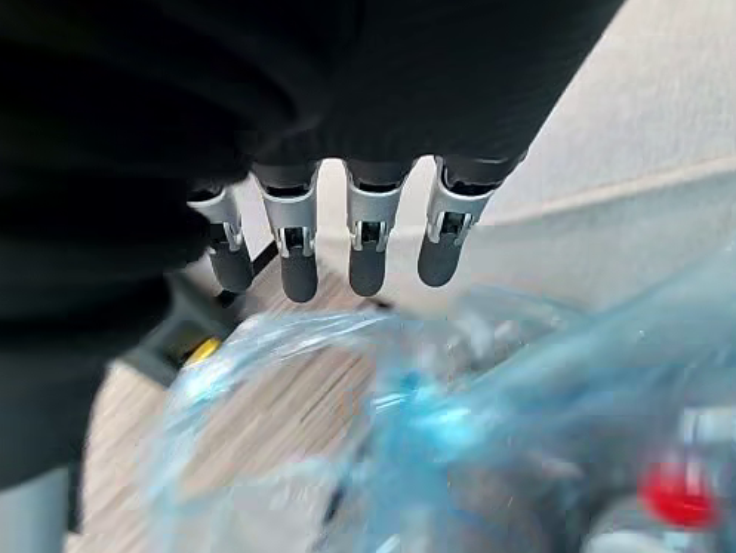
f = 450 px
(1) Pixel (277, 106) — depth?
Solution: 6.4 centimetres.
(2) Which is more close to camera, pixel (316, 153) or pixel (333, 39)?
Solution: Pixel (333, 39).
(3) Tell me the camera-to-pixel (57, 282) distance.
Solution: 6.0 centimetres.
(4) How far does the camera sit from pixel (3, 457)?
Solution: 8.6 centimetres.
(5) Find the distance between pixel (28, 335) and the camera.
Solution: 6.5 centimetres.
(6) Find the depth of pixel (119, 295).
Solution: 7.1 centimetres.
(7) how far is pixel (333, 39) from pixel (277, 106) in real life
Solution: 1.2 centimetres.
